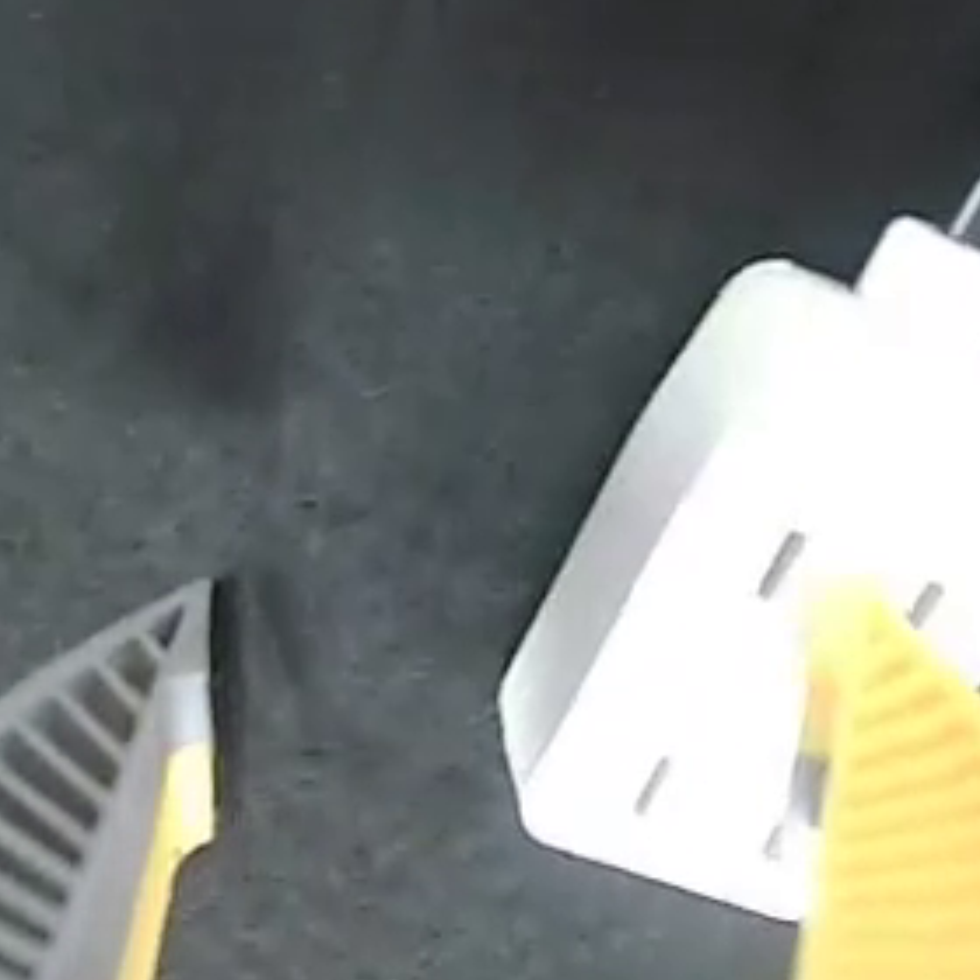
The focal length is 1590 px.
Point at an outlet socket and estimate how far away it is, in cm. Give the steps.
Position in the image: (740, 551)
Endpoints: (643, 877), (975, 245)
Apparent span = sqrt((975 - 643)^2 + (877 - 245)^2) = 714 px
Actual span: about 5.3 cm
Depth = focal length * actual span / apparent span = 1590 * 5.3 / 714 = 11.8 cm
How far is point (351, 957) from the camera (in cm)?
14.2
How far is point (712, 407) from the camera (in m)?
0.114
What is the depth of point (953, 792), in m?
0.102
